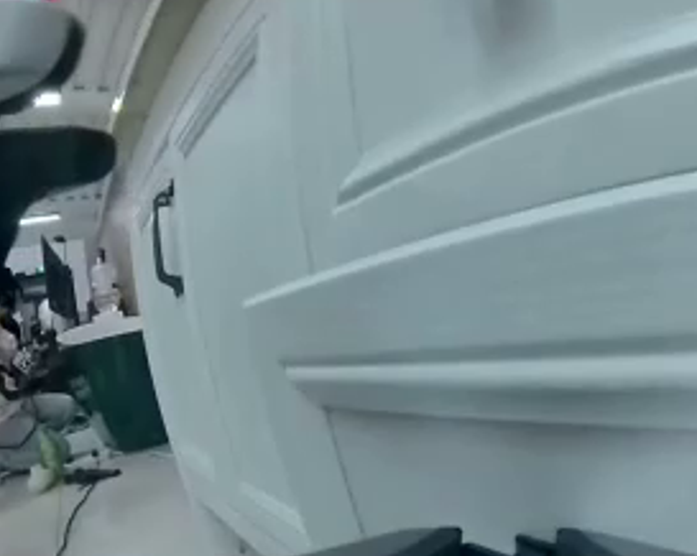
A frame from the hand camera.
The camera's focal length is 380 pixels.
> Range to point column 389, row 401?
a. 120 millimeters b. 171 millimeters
b.
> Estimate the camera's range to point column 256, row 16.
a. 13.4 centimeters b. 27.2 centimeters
b.
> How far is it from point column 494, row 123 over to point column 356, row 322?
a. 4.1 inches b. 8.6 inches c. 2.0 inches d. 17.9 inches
a.
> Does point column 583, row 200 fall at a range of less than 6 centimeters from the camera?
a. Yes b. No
b.
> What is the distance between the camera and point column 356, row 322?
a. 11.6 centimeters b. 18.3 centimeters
b.
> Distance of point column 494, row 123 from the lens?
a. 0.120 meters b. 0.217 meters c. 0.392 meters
a.
